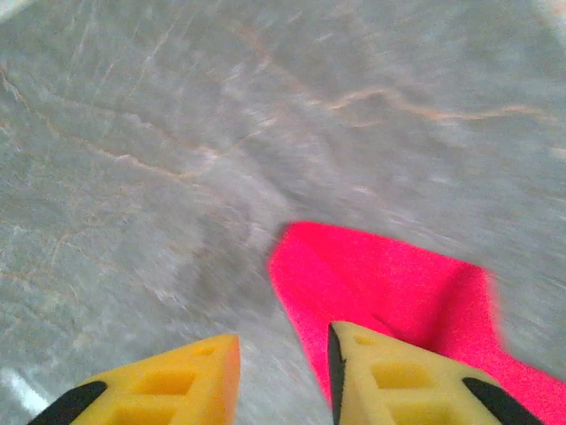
<question>What's the camera's distance to pixel <103, 18>? Roughly is fine.</question>
<answer>about 19 centimeters</answer>
<question>Estimate the real-world distance between pixel <133, 359> and pixel <151, 274>. Roughly is fine.</question>
<answer>about 5 centimeters</answer>
<question>Depth estimate for pixel <274, 240>, please. Roughly is fine.</question>
<answer>about 20 centimeters</answer>
